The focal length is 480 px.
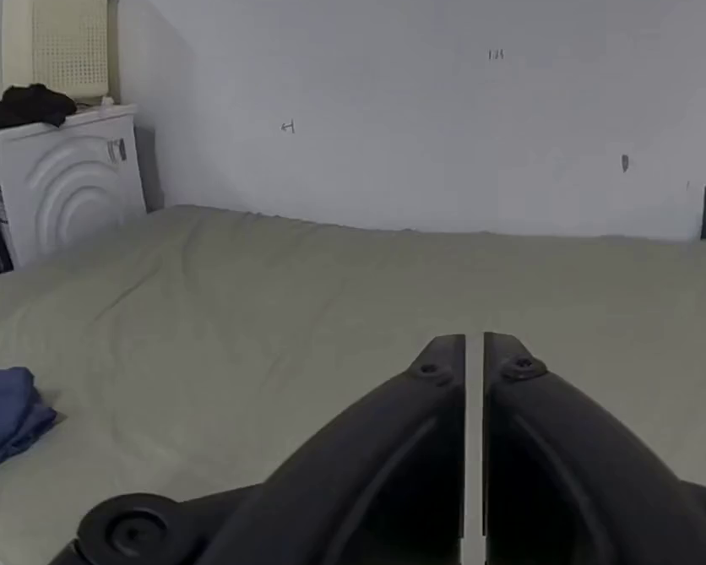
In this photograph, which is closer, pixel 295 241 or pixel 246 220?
pixel 295 241

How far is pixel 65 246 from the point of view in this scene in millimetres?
1405

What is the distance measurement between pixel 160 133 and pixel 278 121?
574 millimetres

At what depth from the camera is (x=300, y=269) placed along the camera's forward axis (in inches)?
43.61

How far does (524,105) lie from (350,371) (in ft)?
2.697

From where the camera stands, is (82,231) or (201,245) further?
(82,231)

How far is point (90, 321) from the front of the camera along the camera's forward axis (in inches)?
36.14

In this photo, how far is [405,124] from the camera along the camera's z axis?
128.0 centimetres

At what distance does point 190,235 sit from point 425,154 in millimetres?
712

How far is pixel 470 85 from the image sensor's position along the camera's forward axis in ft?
3.787

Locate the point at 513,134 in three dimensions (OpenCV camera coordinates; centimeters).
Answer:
(41.9, -38.1, 116.1)

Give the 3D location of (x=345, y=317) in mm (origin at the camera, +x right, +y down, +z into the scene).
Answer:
(-14, 66, 898)

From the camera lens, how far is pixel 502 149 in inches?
46.94

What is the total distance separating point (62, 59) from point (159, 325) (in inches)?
46.72

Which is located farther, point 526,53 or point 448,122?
point 448,122

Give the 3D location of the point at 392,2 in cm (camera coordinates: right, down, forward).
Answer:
(8.2, -75.4, 114.6)

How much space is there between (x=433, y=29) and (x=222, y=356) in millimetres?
955

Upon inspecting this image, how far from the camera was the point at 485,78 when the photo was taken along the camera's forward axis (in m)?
1.130

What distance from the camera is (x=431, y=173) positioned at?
1.308 metres

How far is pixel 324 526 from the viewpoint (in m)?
0.063

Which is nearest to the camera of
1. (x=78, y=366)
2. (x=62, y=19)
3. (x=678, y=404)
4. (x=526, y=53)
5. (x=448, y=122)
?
(x=678, y=404)

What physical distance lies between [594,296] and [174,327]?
0.793 m

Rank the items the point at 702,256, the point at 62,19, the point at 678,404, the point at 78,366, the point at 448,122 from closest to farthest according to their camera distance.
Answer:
1. the point at 678,404
2. the point at 78,366
3. the point at 702,256
4. the point at 448,122
5. the point at 62,19
